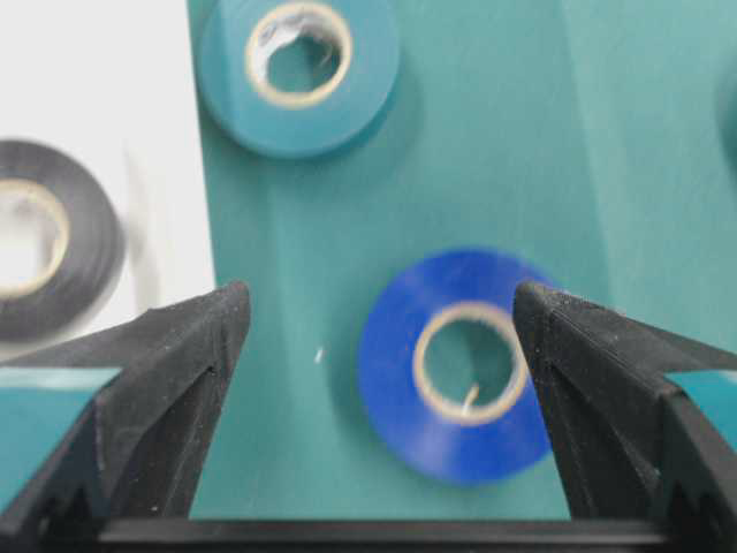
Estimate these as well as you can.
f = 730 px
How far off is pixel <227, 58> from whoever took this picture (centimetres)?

26.1 centimetres

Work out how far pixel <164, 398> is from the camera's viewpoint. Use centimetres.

12.1 centimetres

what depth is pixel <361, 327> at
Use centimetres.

26.2 centimetres

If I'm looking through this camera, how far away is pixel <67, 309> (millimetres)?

246 millimetres

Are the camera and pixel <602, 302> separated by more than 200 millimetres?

yes

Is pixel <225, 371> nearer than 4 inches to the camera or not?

no

